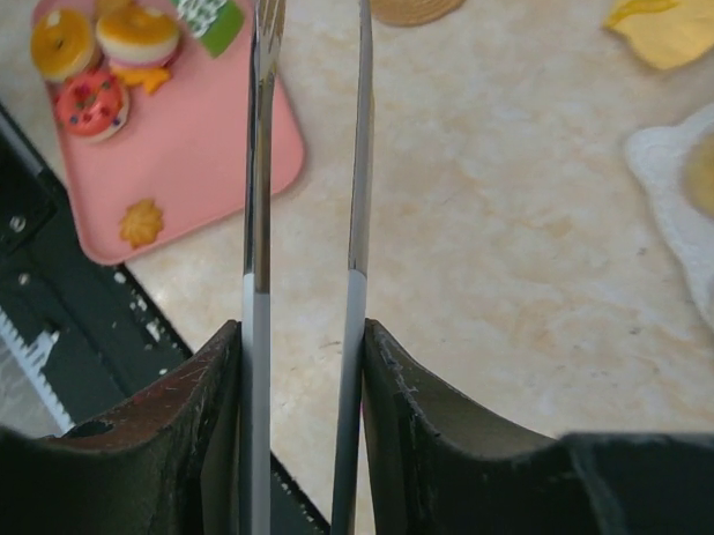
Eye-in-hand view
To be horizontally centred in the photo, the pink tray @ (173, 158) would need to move right.
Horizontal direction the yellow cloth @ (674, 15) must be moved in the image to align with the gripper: left.
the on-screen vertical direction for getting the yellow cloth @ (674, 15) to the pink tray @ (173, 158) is down
